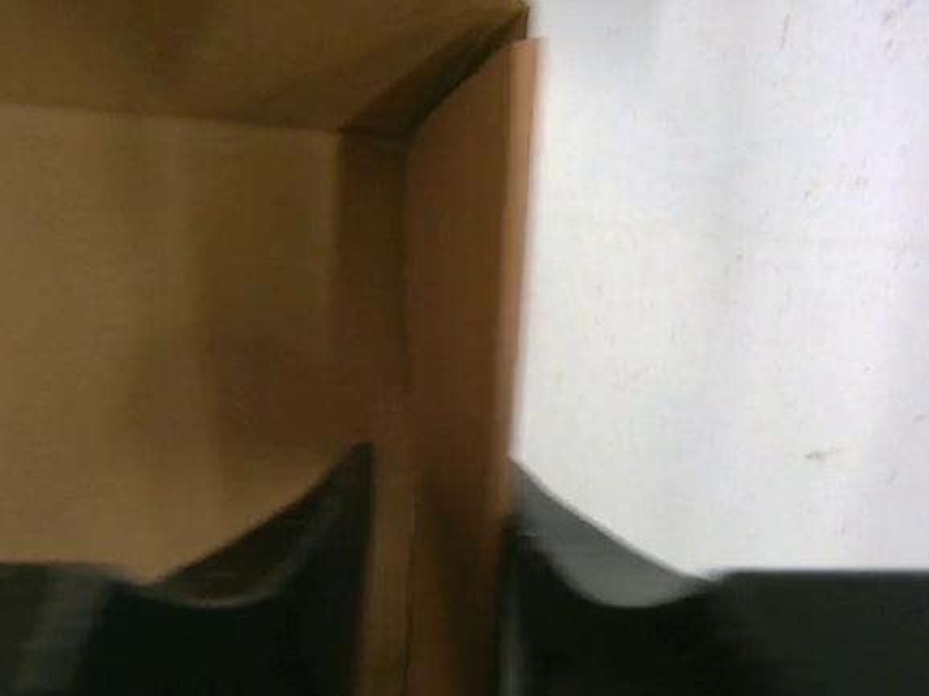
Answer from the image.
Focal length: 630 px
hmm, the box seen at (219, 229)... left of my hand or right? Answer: Left.
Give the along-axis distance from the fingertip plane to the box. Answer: 0.029 m.
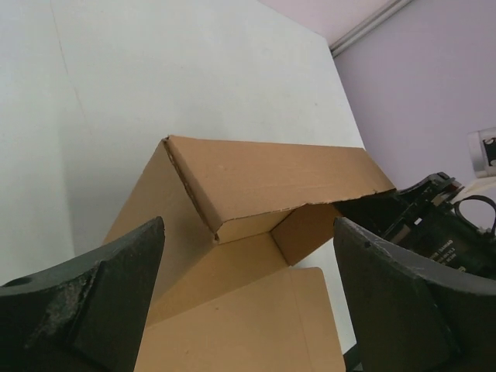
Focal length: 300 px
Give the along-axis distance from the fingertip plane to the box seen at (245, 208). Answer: 0.010 m.
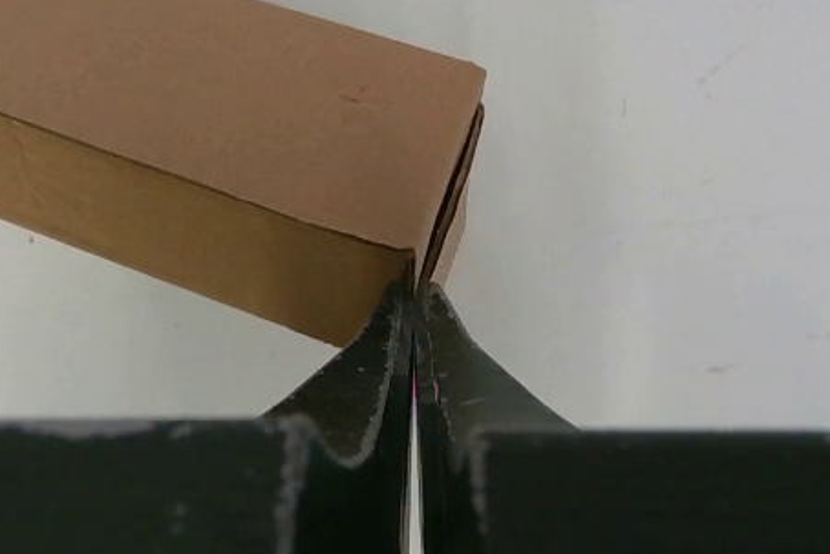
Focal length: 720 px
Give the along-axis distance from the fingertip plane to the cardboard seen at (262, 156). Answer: 0.023 m.
